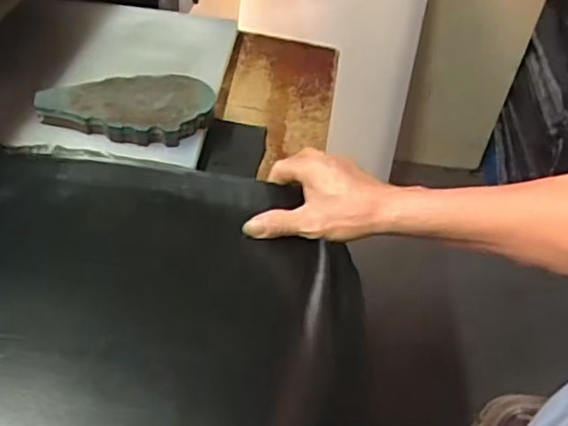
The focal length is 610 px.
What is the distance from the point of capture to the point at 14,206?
555 millimetres

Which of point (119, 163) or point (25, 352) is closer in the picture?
point (25, 352)

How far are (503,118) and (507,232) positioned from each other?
1.51 metres

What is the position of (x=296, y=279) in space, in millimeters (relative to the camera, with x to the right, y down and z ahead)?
(12, 64, 592)

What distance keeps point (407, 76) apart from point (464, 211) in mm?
1443

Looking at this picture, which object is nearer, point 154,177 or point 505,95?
point 154,177

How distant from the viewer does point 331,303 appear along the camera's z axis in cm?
72.4

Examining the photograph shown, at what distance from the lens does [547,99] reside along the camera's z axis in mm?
1588

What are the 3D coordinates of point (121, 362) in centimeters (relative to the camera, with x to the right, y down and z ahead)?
(-11.7, 10.8, 44.1)

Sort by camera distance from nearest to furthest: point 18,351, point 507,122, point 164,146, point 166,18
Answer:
point 18,351, point 164,146, point 166,18, point 507,122

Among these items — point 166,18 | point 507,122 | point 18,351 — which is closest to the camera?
point 18,351

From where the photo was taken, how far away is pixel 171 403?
42.4 cm

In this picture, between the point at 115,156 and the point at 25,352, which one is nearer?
the point at 25,352

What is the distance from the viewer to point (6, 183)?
561 mm

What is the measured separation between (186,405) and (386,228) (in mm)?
216

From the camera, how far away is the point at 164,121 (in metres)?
0.61

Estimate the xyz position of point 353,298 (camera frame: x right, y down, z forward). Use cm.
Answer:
(8.3, 10.3, 73.9)

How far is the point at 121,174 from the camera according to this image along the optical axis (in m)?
0.57

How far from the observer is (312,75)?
2.636ft

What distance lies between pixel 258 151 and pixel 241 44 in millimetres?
208

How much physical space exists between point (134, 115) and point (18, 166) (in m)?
0.12

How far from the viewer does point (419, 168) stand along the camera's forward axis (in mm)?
2087

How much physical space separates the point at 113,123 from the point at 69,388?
0.944ft
